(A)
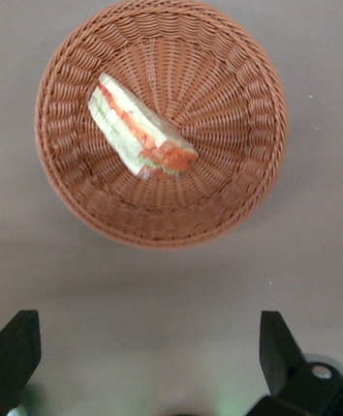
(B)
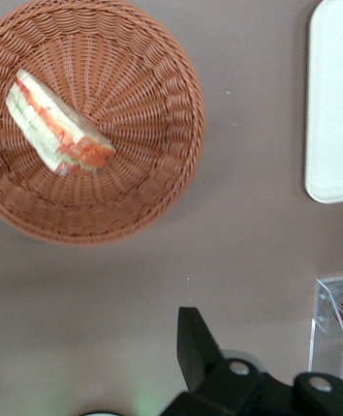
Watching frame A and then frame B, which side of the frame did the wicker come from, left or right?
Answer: right
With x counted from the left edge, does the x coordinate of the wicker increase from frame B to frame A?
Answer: yes
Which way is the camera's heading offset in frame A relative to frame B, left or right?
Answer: left
